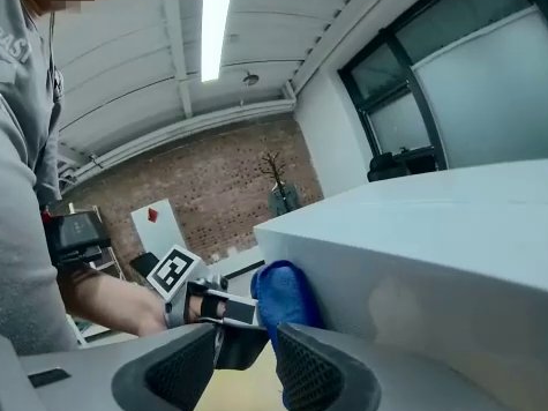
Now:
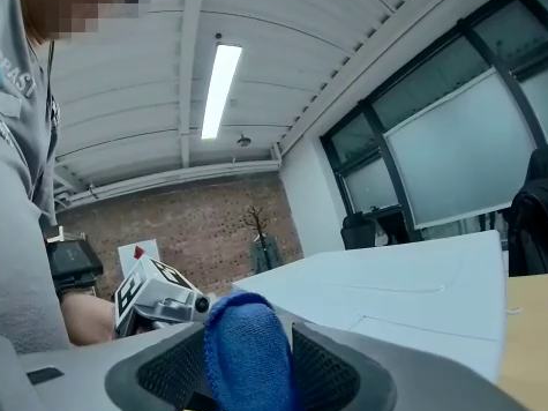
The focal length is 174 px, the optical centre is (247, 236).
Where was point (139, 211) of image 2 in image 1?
[147, 173]
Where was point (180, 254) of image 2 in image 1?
[196, 211]
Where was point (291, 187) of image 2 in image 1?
[309, 129]
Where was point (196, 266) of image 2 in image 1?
[213, 221]
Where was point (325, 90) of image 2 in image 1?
[340, 18]
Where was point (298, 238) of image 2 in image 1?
[319, 185]
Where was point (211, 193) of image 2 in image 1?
[221, 143]
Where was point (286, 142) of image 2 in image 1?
[300, 78]
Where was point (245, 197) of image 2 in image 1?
[258, 144]
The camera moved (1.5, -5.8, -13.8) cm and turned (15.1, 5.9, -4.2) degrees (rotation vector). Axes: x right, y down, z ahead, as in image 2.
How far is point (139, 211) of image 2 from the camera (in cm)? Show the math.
In image 1: (147, 173)
Lens distortion: too large to triangulate
Estimated depth ~ 269.1 cm
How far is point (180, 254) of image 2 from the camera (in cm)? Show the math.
In image 1: (196, 211)
Lens distortion: small
Without the rotation = (196, 211) rotated by (-15.1, -5.9, 4.2) degrees = (177, 253)
Shift in x = 177 - 180 = -3 px, too small to triangulate
Estimated depth ~ 283.4 cm
